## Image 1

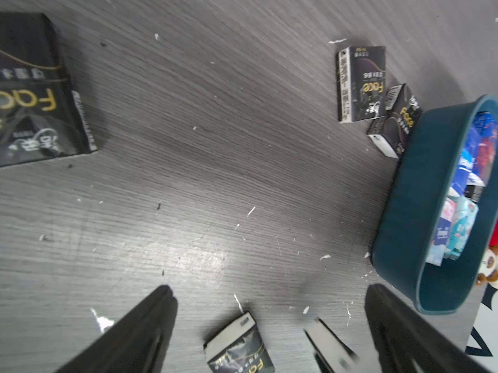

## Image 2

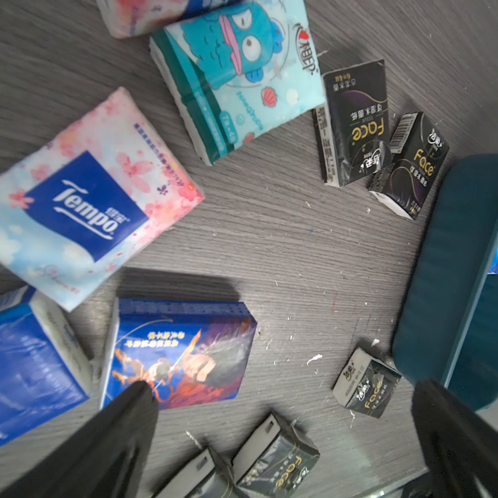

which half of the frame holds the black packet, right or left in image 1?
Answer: left
